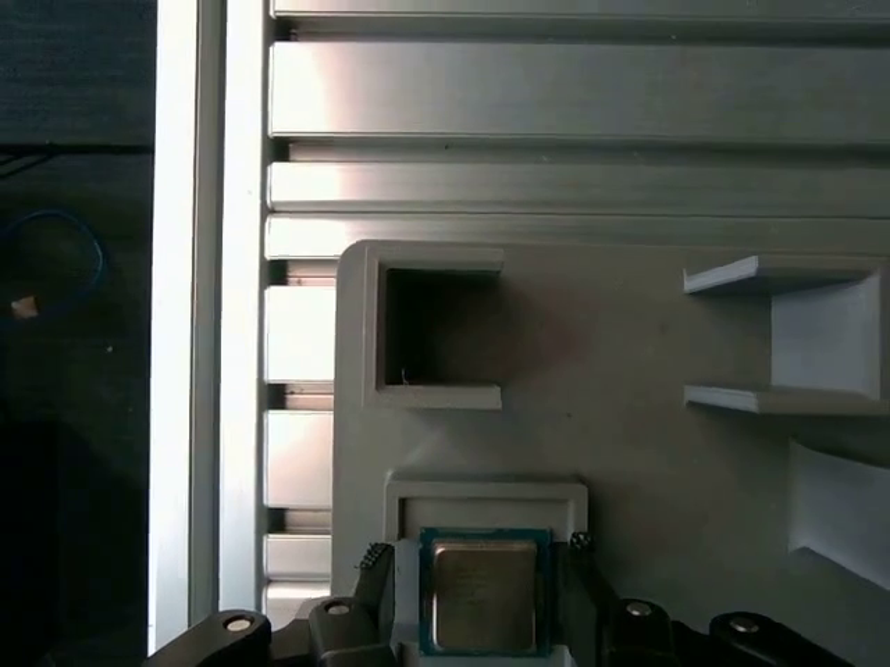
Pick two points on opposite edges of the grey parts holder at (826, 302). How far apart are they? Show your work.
Real span ≈ 3.8 cm
Edges: (787, 256), (787, 414)
Span in pixels = 414 - 256 = 158 px
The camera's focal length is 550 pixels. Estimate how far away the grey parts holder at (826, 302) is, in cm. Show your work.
Distance = focal length * real span / span in pixels = 550 * 3.8 / 158 = 13.2 cm
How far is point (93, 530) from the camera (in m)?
1.02
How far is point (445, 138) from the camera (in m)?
0.18
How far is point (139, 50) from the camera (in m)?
1.05
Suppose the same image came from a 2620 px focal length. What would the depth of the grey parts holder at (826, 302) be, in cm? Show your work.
Distance = focal length * real span / span in pixels = 2620 * 3.8 / 158 = 63.0 cm
